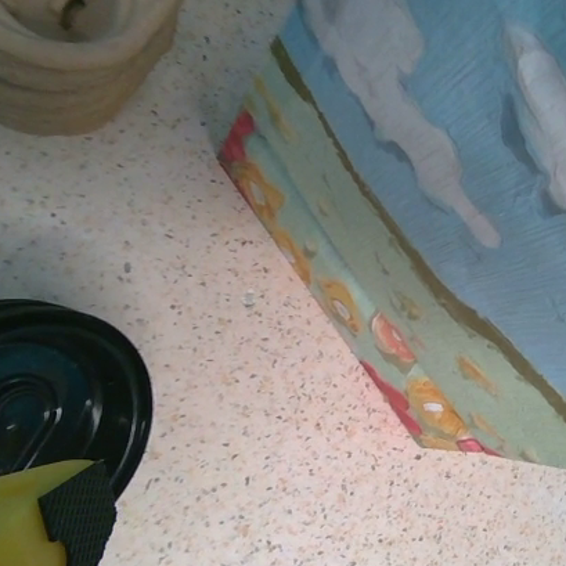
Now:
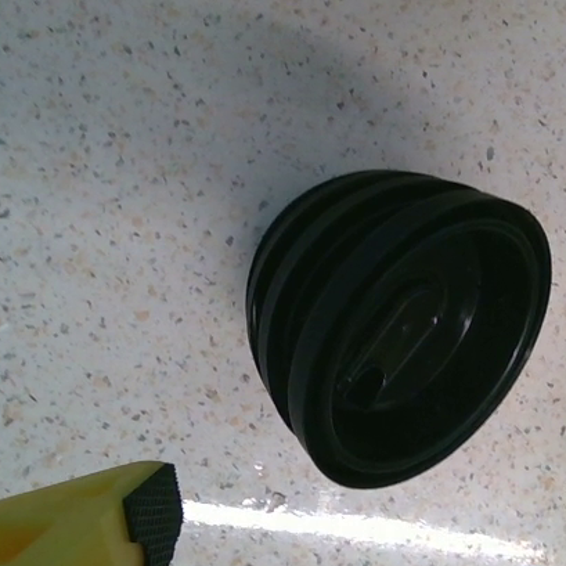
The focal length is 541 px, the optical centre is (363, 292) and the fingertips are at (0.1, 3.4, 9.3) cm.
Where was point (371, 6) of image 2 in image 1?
out of view
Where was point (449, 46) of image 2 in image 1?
[72, 190]
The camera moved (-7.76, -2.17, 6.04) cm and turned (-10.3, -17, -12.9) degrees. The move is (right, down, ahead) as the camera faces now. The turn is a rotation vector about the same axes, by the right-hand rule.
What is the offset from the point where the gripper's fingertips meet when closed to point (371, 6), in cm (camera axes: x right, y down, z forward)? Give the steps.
In image 1: out of view, so can't triangulate
Depth ≈ 21.0 cm
Right of the camera = (x - centre x) * depth / focal length = (371 - 363) * 21.0 / 541 = 0.3 cm
Down from the camera = (y - centre y) * depth / focal length = (6 - 292) * 21.0 / 541 = -11.1 cm
Offset = (right, down, depth) - fingertips = (0.3, -11.1, 21.0) - (0.1, 3.4, 9.3) = (0.2, -14.5, 11.7) cm
Between the fingers? no
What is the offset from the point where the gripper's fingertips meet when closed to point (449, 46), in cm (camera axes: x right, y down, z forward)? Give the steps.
In image 1: (72, 190)
Lens distortion: small
With the camera's turn undone = (72, 190) rotated by (10.3, 17, 12.9) degrees = (282, 57)
Parallax in x = 282 - 449 = -167 px
Pixels from centre = 282 - 363 = -81 px
Depth = (focal length * move right - pixels from centre * move ahead) / parallax = (541 * (-7.76) - (-81) * 6.04) / (-167) = (-4198.16 - (-489.24)) / (-167) = -3708.92 / (-167) = 22.2 cm
Right of the camera = (x - centre x) * depth / focal length = (449 - 363) * 22.2 / 541 = 3.5 cm
Down from the camera = (y - centre y) * depth / focal length = (46 - 292) * 22.2 / 541 = -10.1 cm
Offset = (right, down, depth) - fingertips = (3.5, -10.1, 22.2) - (0.1, 3.4, 9.3) = (3.4, -13.5, 12.9) cm
Between the fingers? no
